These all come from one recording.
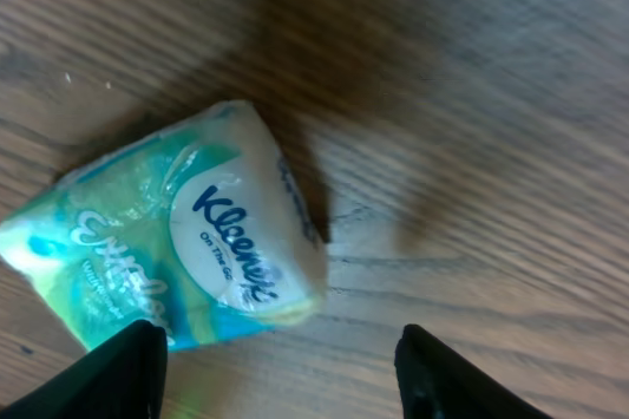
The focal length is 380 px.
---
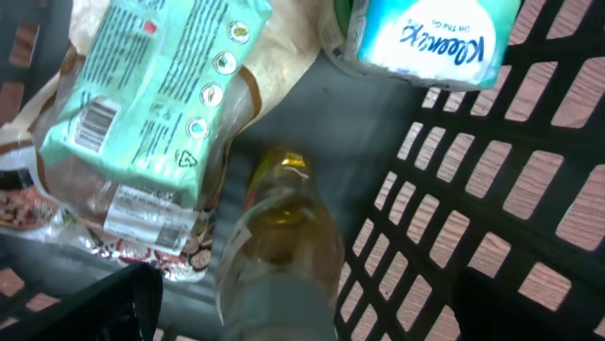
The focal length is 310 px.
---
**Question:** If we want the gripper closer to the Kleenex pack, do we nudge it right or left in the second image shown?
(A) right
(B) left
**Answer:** A

